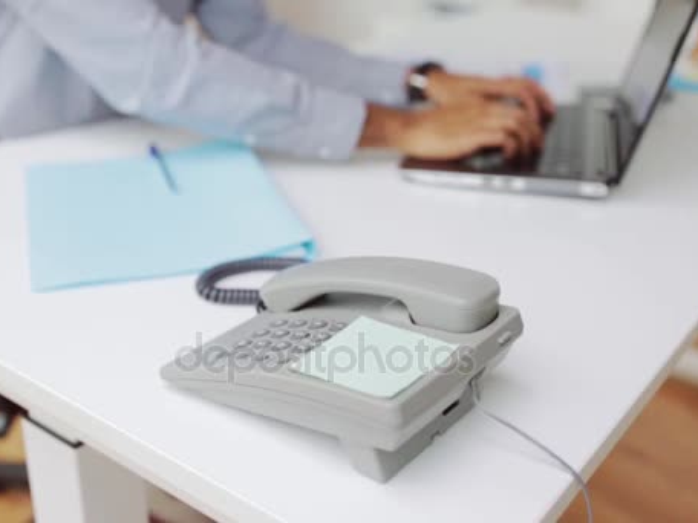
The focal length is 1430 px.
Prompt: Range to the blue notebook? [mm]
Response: 1312 mm

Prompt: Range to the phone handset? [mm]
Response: 1026 mm

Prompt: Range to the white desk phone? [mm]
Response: 987 mm

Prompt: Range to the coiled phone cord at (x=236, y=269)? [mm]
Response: 1214 mm

